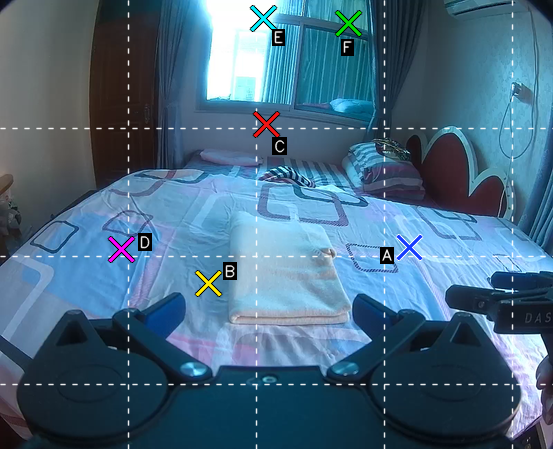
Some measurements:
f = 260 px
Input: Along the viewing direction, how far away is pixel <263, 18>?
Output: roughly 66.6in
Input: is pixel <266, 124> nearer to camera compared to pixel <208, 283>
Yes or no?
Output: no
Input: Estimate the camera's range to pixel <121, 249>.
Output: roughly 17.5in
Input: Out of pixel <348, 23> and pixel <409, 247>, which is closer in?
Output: pixel <409, 247>
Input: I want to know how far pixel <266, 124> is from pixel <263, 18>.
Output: roughly 41.8in
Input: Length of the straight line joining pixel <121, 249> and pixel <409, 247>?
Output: roughly 26.0in
